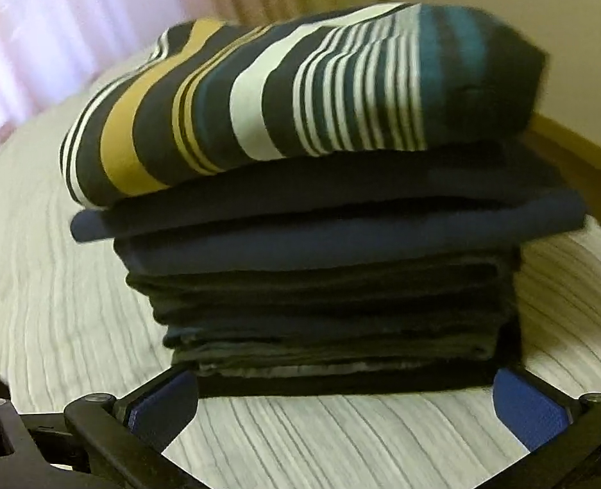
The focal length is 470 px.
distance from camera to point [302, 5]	1980 mm
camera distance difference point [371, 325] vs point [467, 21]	122 mm
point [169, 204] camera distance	307 mm
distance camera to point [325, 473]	348 mm
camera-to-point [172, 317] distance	410 mm
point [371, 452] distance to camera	350 mm
